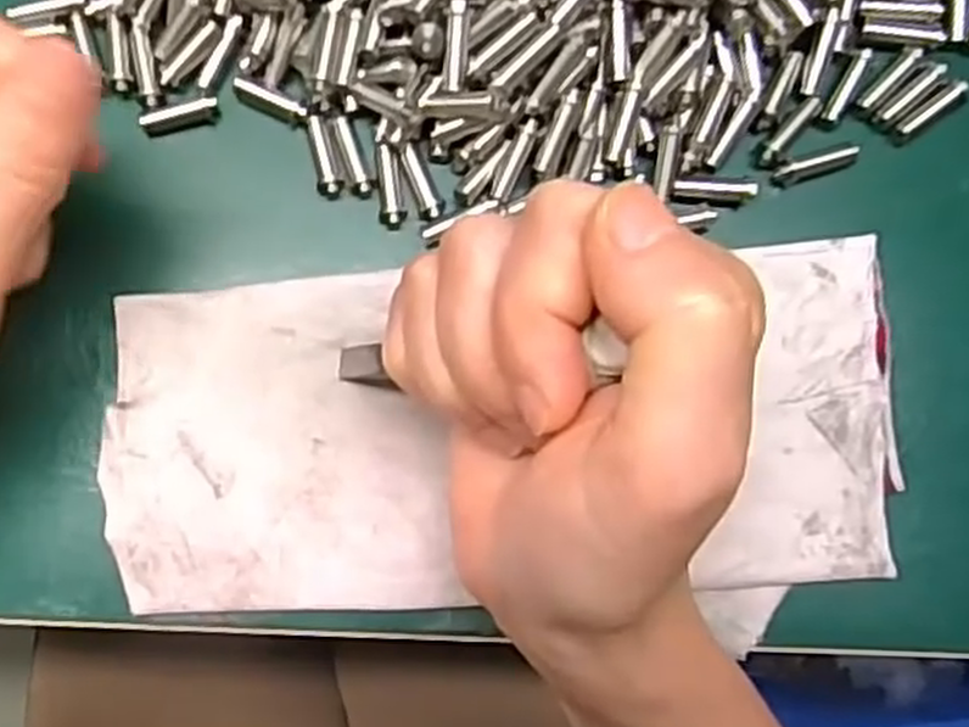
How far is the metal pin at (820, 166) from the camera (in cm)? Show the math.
Edges: (770, 179), (860, 152)
Physical span ≈ 2.4 cm
Span in pixels = √((860 - 770)² + (179 - 152)²) = 94 px
Focal length ≈ 960 px
Distance = focal length · physical span / span in pixels = 960 · 2.4 / 94 = 24.5 cm
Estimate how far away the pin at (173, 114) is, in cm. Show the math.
Edges: (139, 126), (218, 107)
Physical span ≈ 2.1 cm
Span in pixels = √((218 - 139)² + (126 - 107)²) = 81 px
Distance = focal length · physical span / span in pixels = 960 · 2.1 / 81 = 24.9 cm
